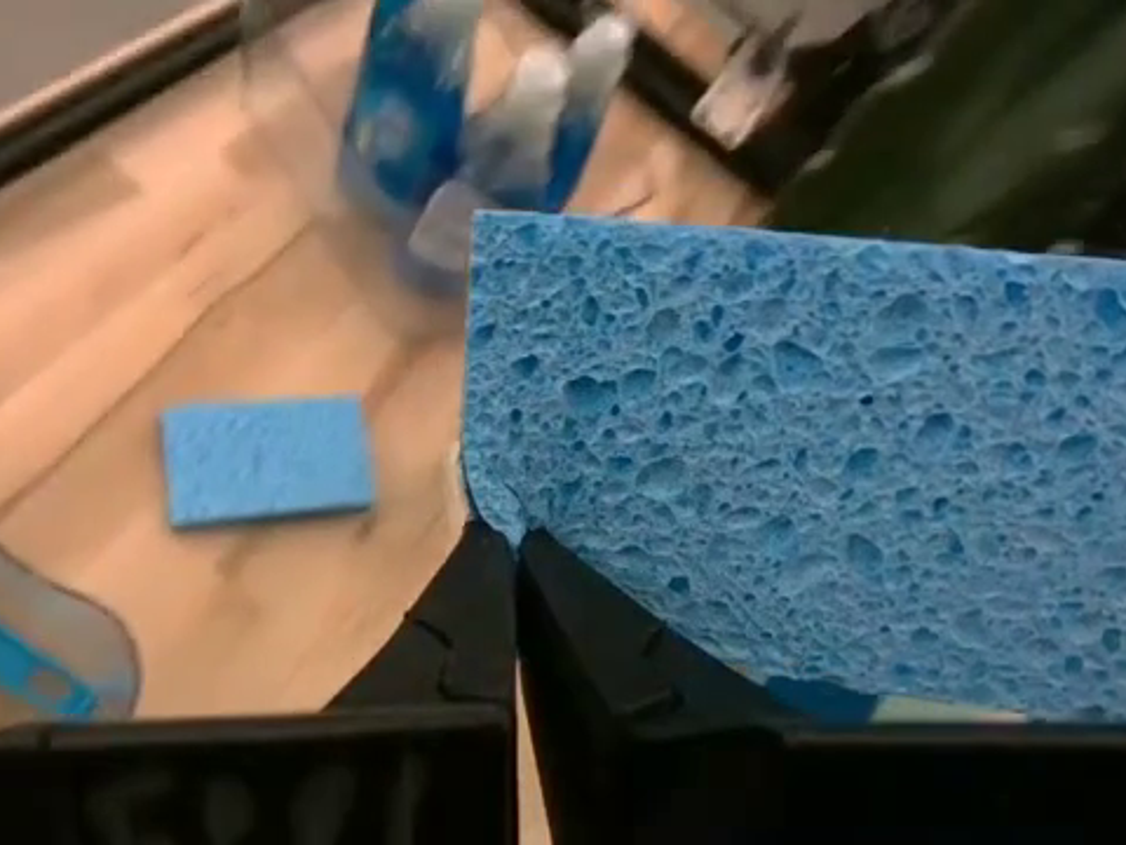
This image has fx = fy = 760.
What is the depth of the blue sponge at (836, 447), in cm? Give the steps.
True span: about 6.3 cm
Endpoints: (817, 678), (854, 241)
Apparent span = sqrt((854 - 817)^2 + (678 - 241)^2) = 439 px
Depth = focal length * true span / apparent span = 760 * 6.3 / 439 = 10.9 cm
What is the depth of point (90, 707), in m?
0.33
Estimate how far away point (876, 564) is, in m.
0.11
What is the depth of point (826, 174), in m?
0.22
